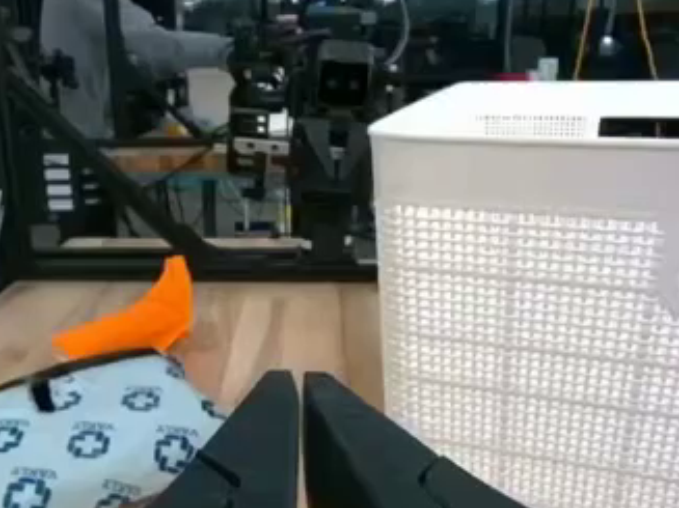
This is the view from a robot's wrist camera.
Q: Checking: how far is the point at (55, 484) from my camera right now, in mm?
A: 337 mm
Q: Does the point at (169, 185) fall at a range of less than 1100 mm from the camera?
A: no
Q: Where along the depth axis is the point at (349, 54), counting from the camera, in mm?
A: 580 mm
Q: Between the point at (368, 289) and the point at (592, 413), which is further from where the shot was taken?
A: the point at (368, 289)
